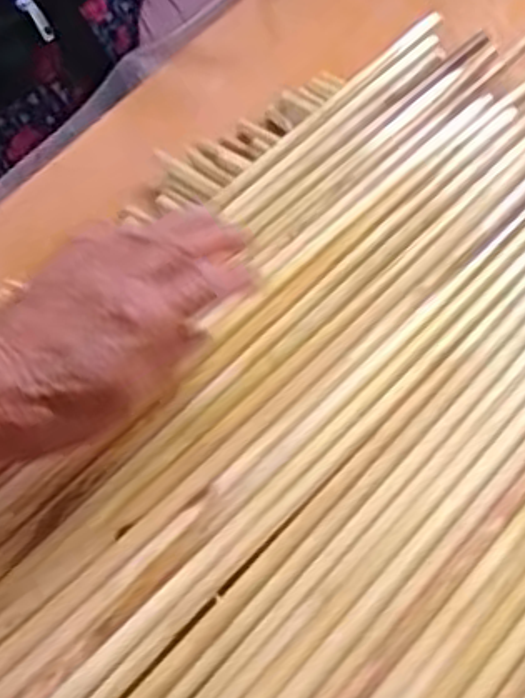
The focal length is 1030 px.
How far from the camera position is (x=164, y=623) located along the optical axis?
40.9 centimetres

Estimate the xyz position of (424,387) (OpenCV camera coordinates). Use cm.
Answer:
(7.7, 1.8, 48.4)

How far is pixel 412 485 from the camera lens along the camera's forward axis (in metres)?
0.453

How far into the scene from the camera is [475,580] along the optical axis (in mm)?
422

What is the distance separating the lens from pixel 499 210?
21.84 inches

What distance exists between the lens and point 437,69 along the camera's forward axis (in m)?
0.622

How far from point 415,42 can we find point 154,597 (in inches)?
15.14

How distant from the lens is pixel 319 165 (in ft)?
1.872

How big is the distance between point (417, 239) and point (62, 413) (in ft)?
0.771

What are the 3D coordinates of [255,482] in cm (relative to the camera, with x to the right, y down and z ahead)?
(-0.2, 5.8, 45.2)

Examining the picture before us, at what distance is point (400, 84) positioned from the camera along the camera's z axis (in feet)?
2.009

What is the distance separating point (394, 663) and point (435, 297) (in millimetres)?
194

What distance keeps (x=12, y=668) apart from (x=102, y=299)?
14.4cm

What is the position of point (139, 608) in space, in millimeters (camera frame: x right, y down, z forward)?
(-48, 102, 413)

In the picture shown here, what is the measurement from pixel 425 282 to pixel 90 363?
0.204m

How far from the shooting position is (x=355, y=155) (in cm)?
57.6

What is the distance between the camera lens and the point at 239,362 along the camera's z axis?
49.3 cm
